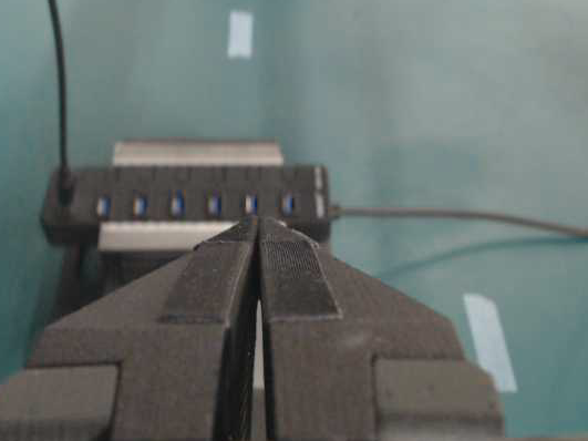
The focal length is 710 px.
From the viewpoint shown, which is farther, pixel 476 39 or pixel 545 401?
pixel 476 39

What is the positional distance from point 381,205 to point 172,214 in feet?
0.485

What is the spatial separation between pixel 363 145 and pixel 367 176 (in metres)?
0.029

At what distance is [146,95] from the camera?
51.9cm

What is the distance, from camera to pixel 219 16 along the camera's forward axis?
58.6 centimetres

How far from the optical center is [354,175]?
18.80 inches

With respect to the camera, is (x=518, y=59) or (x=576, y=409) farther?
(x=518, y=59)

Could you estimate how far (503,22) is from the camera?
597 mm

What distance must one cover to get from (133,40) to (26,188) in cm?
16.8

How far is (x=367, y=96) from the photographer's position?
0.529 m

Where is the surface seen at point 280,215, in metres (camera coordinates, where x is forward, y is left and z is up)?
(0.385, 0.007, 0.003)

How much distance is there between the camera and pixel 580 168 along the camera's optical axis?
49.1 cm

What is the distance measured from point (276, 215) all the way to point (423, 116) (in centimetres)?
18.5

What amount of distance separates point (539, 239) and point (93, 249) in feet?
0.914

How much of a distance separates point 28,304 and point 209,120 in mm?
183

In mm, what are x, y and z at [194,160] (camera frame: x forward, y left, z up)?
(414, 59, 36)

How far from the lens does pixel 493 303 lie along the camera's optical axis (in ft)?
1.372

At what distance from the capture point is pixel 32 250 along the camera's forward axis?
426mm

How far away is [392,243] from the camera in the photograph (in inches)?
17.44

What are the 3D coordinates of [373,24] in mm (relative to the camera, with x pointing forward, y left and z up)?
(587, -67, 164)
